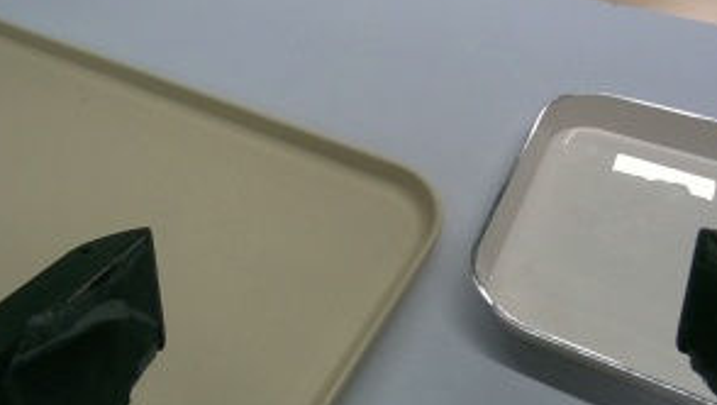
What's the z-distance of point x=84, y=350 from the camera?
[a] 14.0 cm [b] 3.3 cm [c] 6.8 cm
[c] 6.8 cm
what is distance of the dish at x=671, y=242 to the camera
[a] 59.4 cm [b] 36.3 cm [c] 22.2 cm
[c] 22.2 cm
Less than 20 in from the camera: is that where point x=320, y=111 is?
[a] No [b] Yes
[b] Yes
